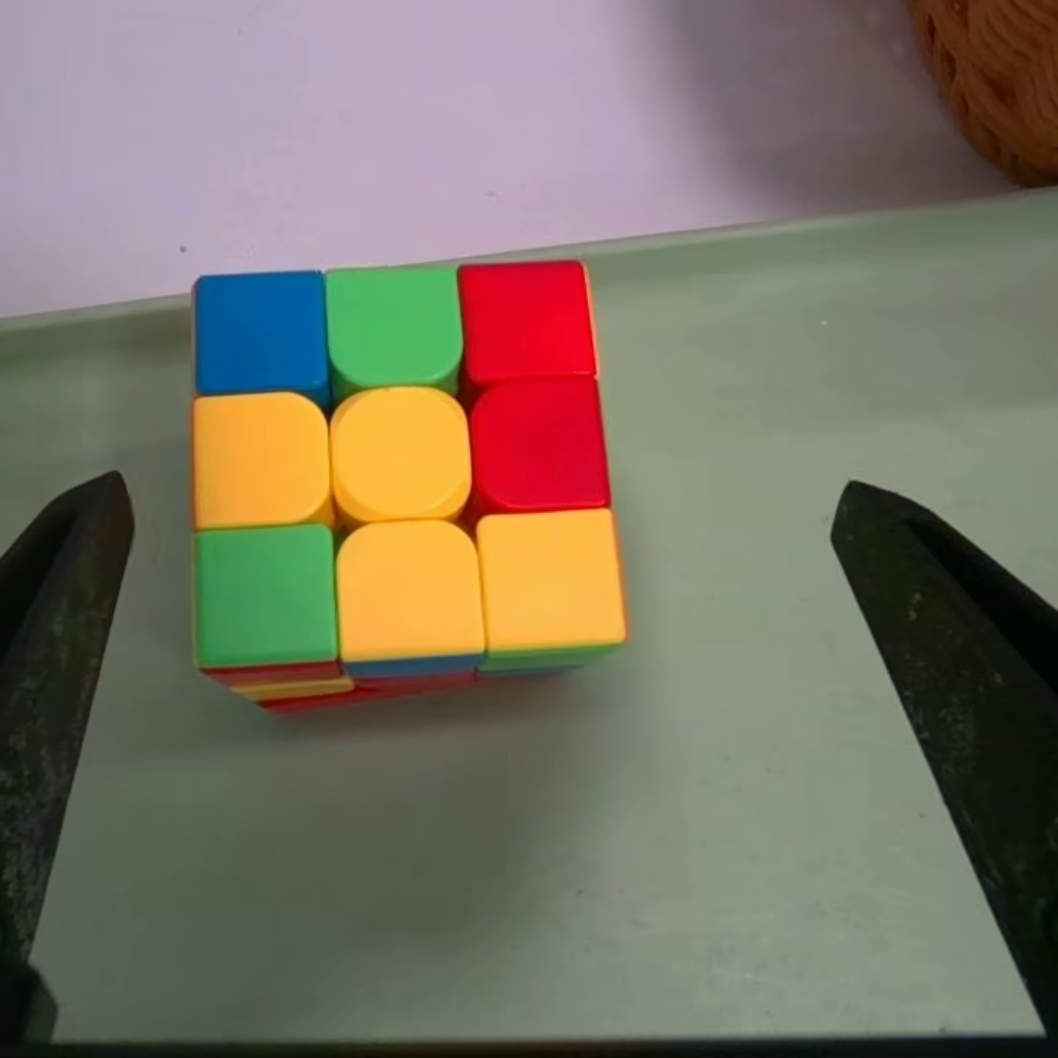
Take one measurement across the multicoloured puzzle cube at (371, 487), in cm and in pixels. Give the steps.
Physical span ≈ 5.5 cm
Edge pixels: (193, 495), (609, 477)
Span in pixels = sqrt((609 - 193)^2 + (495 - 477)^2) = 416 px
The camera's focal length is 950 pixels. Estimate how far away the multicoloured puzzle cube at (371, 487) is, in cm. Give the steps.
Depth = focal length * physical span / span in pixels = 950 * 5.5 / 416 = 12.6 cm
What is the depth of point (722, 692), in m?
0.174
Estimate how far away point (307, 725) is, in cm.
17.1
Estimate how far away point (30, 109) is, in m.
0.208
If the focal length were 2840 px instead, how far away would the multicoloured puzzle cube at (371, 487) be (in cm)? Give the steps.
Depth = focal length * physical span / span in pixels = 2840 * 5.5 / 416 = 37.5 cm
